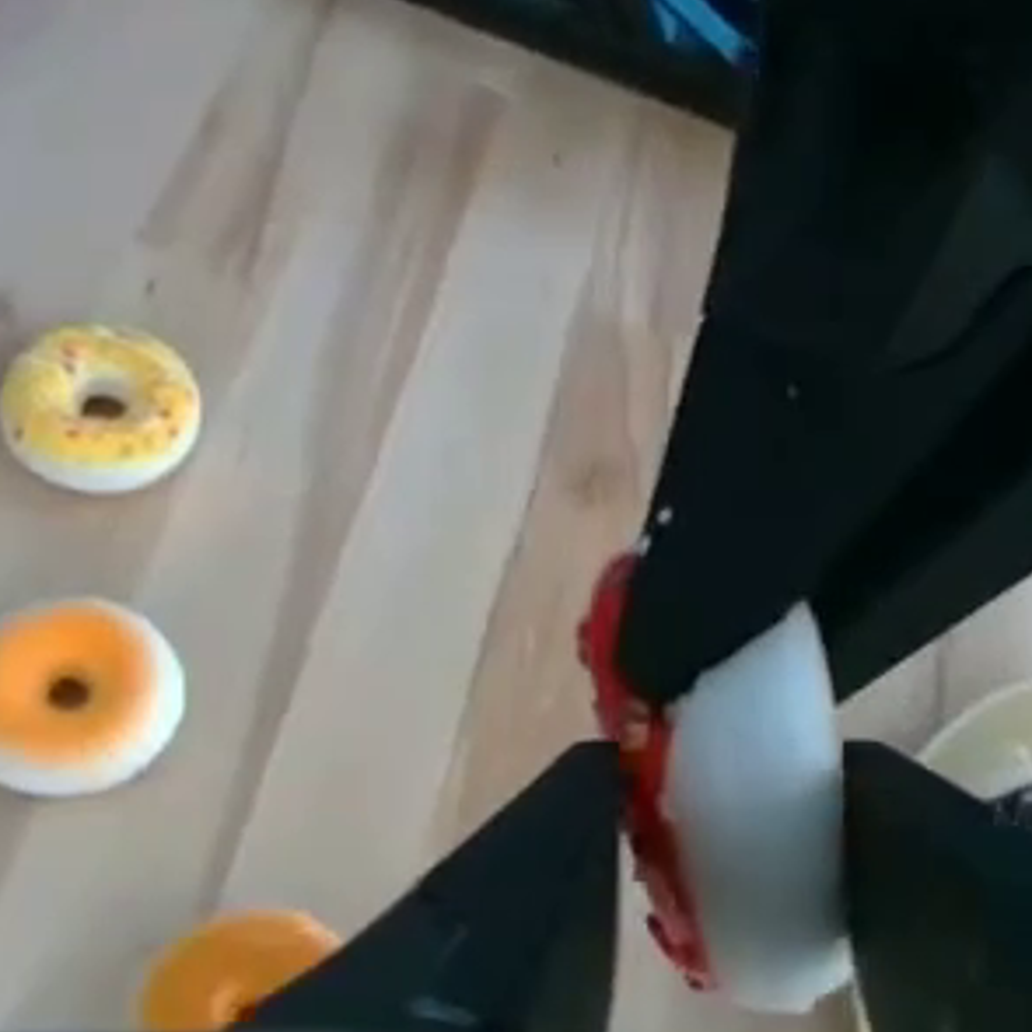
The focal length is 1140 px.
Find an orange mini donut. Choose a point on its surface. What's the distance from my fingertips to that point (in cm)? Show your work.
Where the fingertips would meet: pixel (752, 804), depth ≈ 10.9 cm
Orange mini donut: pixel (68, 701), depth ≈ 26.7 cm
Forward = object depth - fingertip depth = 26.7 - 10.9 = 15.8 cm
Right of the fingertips ≈ -14.5 cm
Down from the fingertips ≈ 0.3 cm
Straight-line distance = √(forward² + right² + down²) = √(15.8² + (-14.5)² + 0.3²) = 21.4 cm
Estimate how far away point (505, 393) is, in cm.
35.8
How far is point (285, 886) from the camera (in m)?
0.274
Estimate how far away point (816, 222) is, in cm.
9.6
